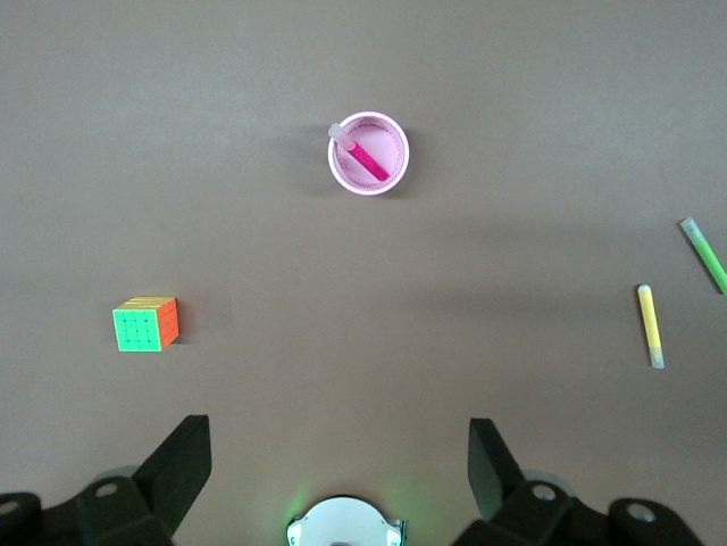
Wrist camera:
the pink marker at <336, 133> forward distance from tips along the gripper's pointing direction - 32.3cm
the pink marker at <336, 133> left/right of gripper - left
gripper-frame up/down to the pink marker at <336, 133> - up: 18.8cm
